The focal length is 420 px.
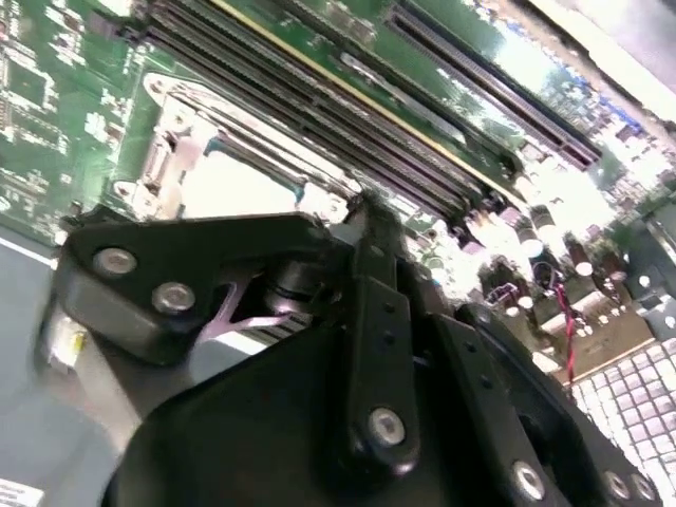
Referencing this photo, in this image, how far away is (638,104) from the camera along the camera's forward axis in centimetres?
7.6

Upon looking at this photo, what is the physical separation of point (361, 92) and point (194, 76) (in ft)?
0.232

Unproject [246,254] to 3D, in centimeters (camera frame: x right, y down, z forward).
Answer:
(-2.0, 0.1, 9.3)

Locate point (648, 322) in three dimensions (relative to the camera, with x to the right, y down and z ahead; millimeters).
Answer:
(127, 30, 169)

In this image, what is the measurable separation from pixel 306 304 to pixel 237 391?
4.6cm

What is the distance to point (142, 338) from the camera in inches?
2.68

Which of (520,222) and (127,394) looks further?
(520,222)

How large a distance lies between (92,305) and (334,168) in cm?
11.6

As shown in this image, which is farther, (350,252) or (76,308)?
(350,252)

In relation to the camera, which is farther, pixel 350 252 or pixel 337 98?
pixel 337 98

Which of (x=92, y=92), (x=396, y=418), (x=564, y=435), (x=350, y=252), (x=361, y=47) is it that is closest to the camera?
(x=396, y=418)

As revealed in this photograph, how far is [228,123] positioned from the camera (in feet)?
0.524

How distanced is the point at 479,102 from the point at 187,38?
10.4cm

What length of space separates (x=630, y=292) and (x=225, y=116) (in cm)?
18.4

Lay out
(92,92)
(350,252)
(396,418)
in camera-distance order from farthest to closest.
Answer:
(92,92), (350,252), (396,418)

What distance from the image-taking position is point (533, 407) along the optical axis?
0.096 metres

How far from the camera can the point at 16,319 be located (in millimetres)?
193

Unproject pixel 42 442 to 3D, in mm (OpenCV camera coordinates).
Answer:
(-121, 79, 171)

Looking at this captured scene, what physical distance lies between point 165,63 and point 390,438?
5.87 inches

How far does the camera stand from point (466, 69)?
131 mm

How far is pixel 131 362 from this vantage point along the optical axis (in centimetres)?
7.0

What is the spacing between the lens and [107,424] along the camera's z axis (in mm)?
69

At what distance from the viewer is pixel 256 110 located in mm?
157
